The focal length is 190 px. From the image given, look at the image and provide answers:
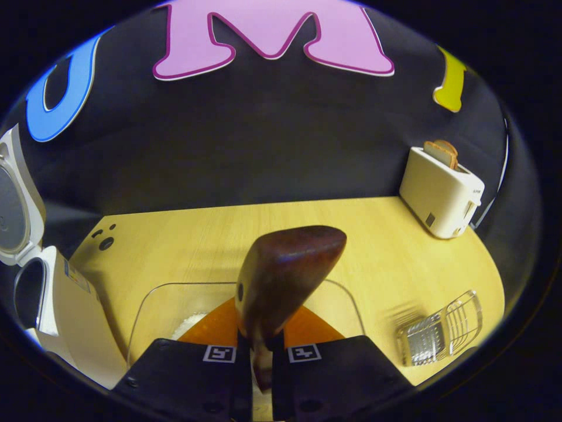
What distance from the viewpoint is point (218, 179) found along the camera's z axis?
0.360 meters

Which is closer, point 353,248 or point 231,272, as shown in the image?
point 231,272

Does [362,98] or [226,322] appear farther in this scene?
[362,98]

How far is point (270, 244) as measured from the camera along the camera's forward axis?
6.3 cm

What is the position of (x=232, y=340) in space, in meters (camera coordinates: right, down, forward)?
(-0.022, 0.075, 0.073)

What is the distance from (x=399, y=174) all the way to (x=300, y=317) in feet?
1.565

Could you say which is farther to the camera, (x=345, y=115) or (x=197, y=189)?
(x=197, y=189)

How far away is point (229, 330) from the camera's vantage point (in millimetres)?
82

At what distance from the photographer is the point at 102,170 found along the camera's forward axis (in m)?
0.253

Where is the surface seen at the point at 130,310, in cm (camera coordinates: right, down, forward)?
(-24.4, 19.1, 19.7)

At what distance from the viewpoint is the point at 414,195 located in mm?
392

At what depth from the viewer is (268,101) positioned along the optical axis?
0.237 meters

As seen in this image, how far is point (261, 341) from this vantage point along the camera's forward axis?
0.074 meters

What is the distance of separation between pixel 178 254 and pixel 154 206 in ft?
0.585

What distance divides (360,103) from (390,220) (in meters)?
0.297

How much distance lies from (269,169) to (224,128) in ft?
0.422

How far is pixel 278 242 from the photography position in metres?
0.064

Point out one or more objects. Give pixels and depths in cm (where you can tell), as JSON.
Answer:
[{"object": "cooker", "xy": [60, 305]}, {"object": "clear rice container", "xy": [144, 305]}, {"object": "wooden table", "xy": [206, 240], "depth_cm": 35.3}, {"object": "white toaster", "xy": [440, 187]}, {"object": "wire chopstick holder", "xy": [440, 334]}, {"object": "dark wooden spoon", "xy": [288, 272], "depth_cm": 5.8}]
